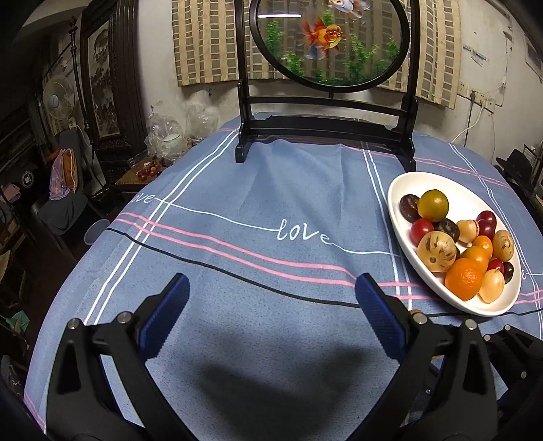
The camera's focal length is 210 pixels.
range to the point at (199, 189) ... 300 mm
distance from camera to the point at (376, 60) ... 273 mm
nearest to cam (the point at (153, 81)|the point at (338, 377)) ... The point at (338, 377)
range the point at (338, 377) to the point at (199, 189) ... 293 mm
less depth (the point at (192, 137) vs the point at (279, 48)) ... The point at (279, 48)
